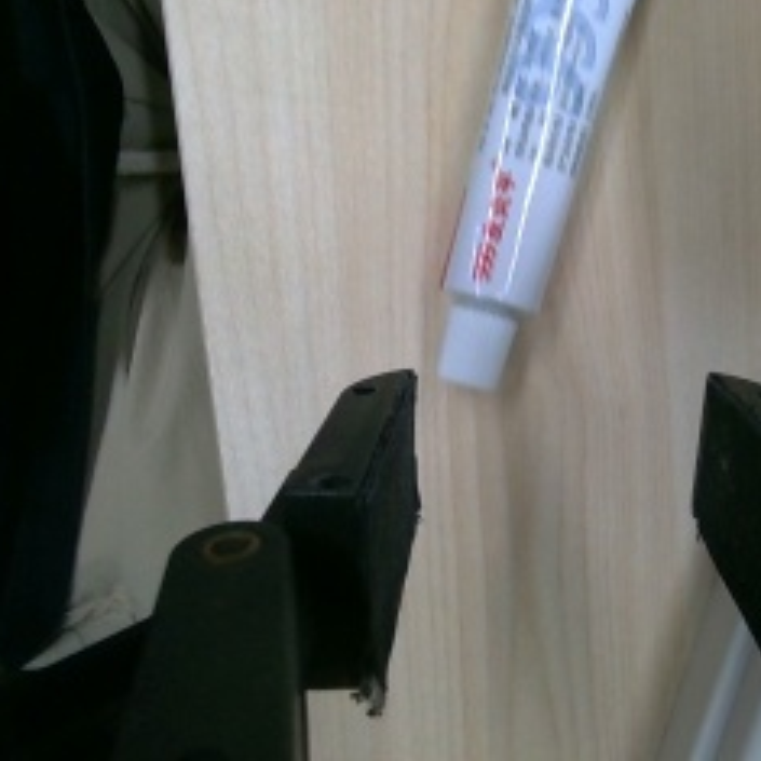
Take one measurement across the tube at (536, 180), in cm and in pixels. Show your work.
True span ~ 2.2 cm
Edges: (474, 161), (575, 193)
Span in the image = sqrt((575 - 474)**2 + (193 - 161)**2) = 106 px
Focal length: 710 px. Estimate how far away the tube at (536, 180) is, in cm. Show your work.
Depth = focal length * true span / span in the image = 710 * 2.2 / 106 = 14.7 cm
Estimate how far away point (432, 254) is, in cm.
16.1
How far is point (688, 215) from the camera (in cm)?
16.1
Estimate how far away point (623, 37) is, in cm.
15.7
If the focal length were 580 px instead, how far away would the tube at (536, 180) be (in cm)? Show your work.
Depth = focal length * true span / span in the image = 580 * 2.2 / 106 = 12.0 cm
